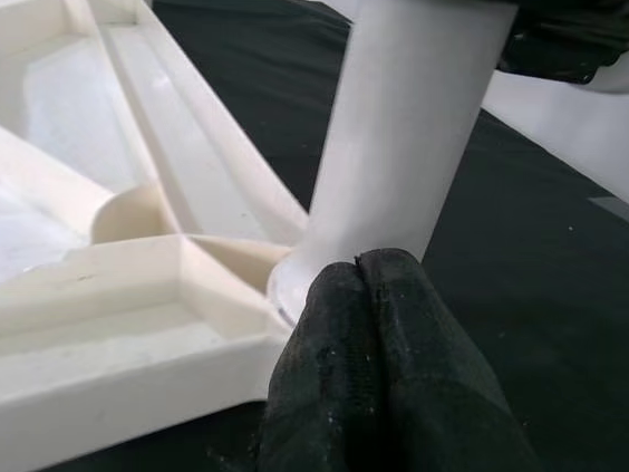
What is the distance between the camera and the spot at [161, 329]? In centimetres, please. 14.7
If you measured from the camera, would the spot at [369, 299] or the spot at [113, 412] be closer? spot at [369, 299]
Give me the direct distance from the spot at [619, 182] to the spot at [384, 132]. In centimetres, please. 41.1
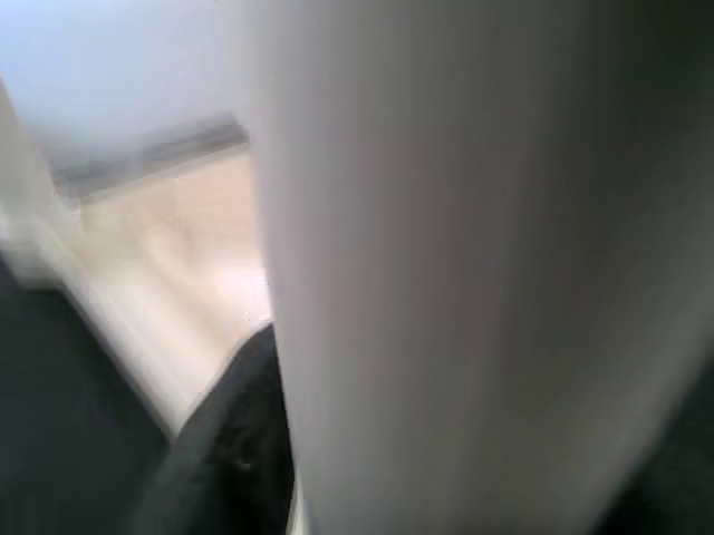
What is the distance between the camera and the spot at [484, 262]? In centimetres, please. 4.8
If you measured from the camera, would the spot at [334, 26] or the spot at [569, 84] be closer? spot at [569, 84]
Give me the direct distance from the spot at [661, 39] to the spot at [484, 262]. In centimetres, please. 2.5
